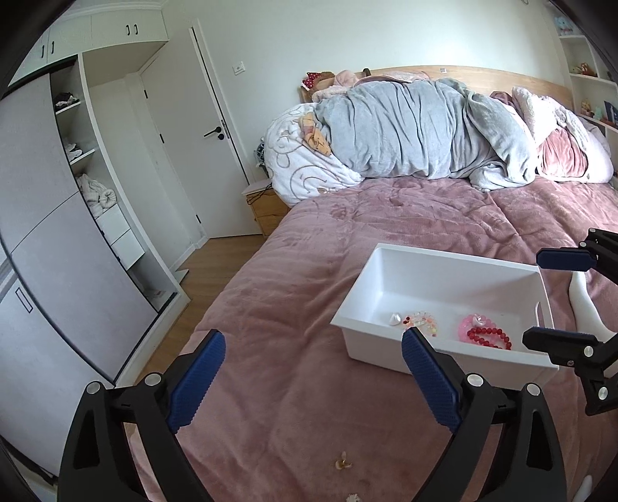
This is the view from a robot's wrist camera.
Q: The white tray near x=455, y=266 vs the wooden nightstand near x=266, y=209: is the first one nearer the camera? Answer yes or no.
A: yes
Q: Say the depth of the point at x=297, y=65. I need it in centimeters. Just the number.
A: 109.9
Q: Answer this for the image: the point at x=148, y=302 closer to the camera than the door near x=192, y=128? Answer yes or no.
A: yes
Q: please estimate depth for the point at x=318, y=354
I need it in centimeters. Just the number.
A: 34.8
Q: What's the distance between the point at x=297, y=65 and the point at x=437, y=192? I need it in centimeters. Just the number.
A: 120.6
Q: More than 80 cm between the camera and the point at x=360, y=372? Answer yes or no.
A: no
